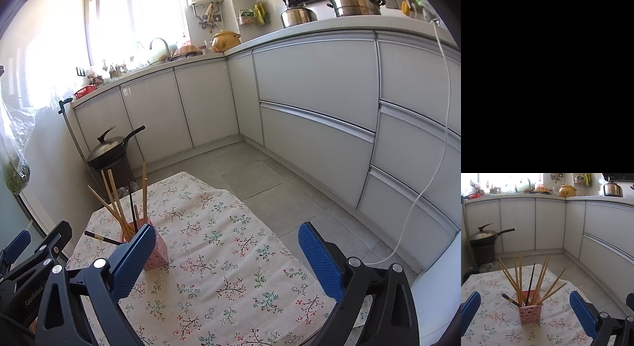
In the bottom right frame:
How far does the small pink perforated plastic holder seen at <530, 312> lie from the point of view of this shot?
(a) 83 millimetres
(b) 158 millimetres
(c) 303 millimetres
c
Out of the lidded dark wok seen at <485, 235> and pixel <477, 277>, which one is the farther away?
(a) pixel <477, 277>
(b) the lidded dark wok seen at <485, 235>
b
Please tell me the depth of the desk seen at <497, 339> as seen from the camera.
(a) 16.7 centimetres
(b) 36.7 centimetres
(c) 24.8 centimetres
c
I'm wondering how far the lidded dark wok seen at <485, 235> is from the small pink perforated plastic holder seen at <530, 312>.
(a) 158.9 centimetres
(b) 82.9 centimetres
b
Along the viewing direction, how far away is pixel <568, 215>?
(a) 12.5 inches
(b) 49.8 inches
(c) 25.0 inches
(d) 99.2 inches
b
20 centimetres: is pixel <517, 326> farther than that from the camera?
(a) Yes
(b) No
a
